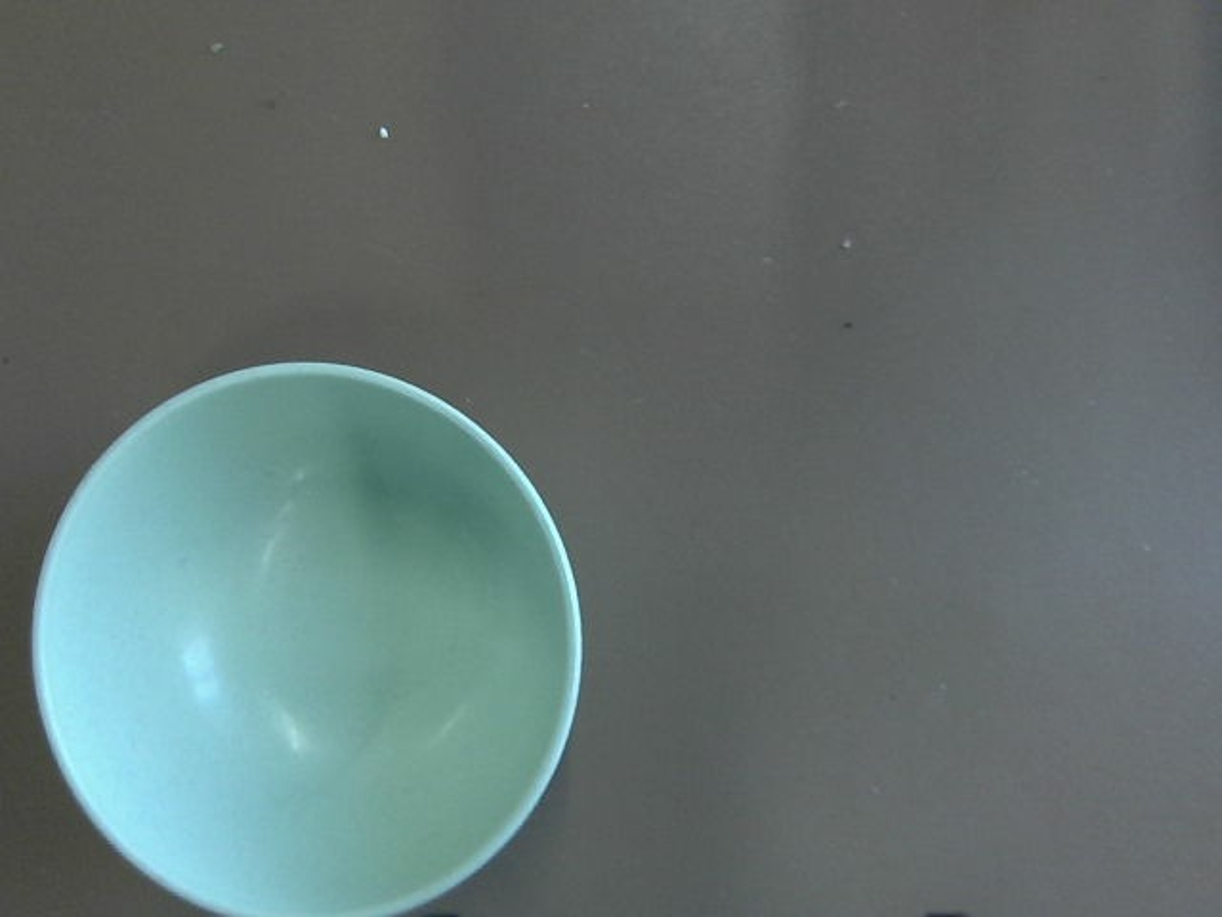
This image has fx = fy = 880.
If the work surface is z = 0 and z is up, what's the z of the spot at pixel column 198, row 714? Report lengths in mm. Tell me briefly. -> It's 25 millimetres up.
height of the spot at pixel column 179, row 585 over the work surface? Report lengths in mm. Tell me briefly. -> Its height is 25 millimetres.
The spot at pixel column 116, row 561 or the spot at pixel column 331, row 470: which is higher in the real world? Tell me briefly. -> The spot at pixel column 116, row 561 is higher.
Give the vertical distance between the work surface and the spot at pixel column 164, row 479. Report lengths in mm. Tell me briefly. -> It's 35 millimetres up.
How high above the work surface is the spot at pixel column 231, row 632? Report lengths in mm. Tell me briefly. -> Its height is 17 millimetres.
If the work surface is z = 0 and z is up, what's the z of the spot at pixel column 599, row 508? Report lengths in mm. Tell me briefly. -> It's 0 millimetres up.
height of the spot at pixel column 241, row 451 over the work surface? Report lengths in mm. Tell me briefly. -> It's 28 millimetres up.
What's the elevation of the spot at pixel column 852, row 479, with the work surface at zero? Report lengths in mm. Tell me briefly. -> Its height is 0 millimetres.
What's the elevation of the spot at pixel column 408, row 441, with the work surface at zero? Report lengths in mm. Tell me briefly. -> It's 23 millimetres up.
